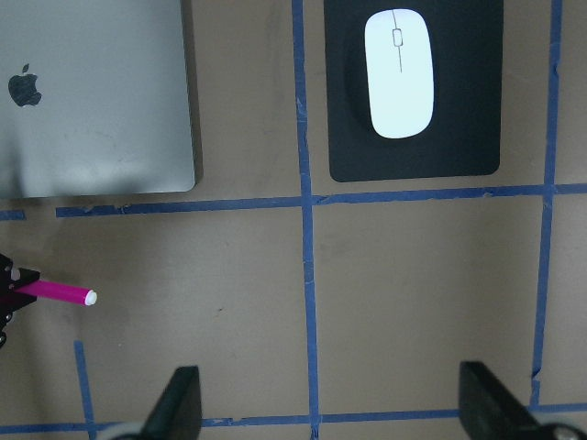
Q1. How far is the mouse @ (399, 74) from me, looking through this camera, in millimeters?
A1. 377 mm

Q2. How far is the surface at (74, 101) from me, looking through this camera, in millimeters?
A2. 399 mm

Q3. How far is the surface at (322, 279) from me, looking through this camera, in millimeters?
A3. 437 mm

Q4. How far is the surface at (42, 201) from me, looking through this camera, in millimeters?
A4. 424 mm

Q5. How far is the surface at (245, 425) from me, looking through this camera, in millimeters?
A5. 468 mm

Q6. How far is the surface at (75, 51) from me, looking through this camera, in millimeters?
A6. 391 mm

